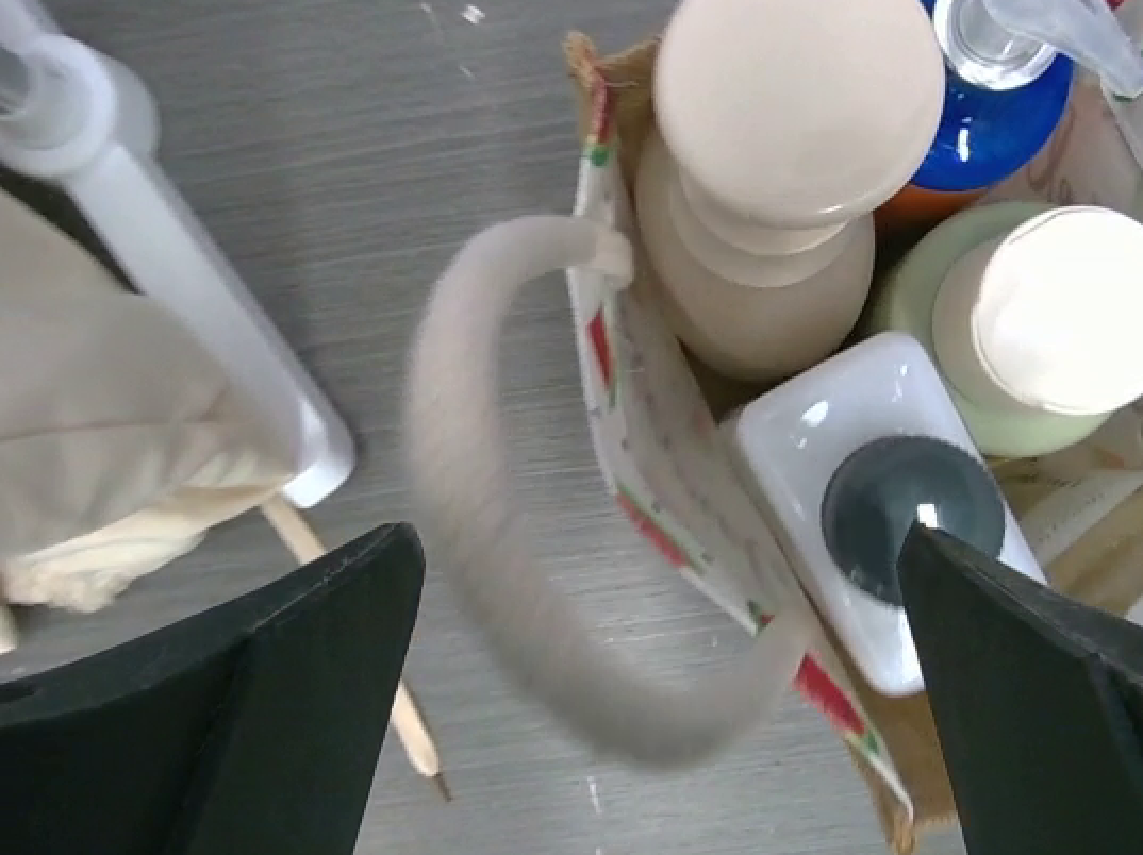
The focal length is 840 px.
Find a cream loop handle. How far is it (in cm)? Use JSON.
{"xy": [479, 275], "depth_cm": 11.8}
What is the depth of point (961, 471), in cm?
16.6
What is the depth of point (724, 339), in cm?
24.3
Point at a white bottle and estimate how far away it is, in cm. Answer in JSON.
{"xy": [797, 75], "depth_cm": 13.3}
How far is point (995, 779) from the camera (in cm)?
10.7
